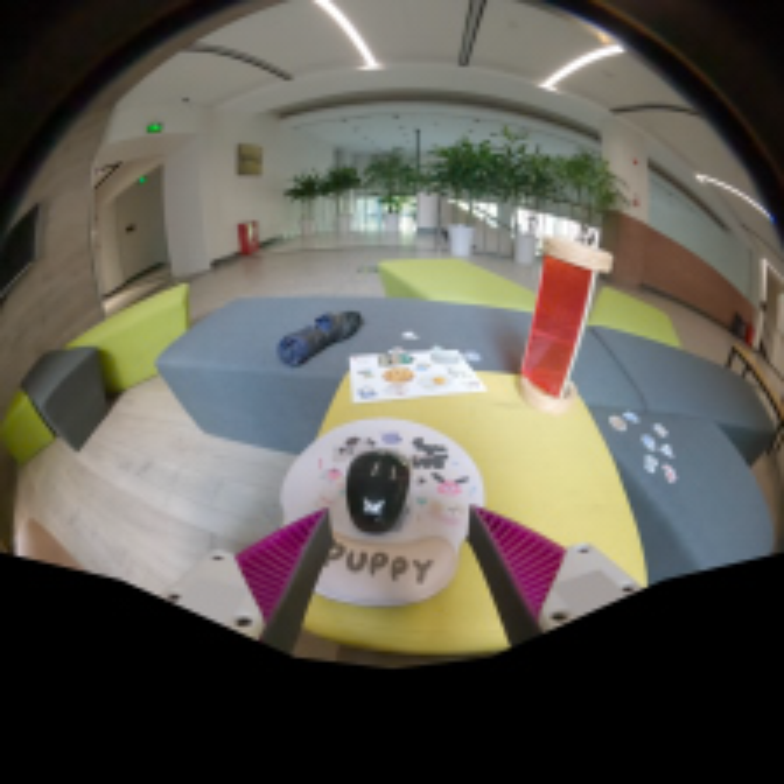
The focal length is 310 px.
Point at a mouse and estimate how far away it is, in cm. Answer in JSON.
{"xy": [376, 484], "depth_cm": 27.2}
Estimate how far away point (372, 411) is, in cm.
43.3
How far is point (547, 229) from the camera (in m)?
3.889
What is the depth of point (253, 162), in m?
3.874
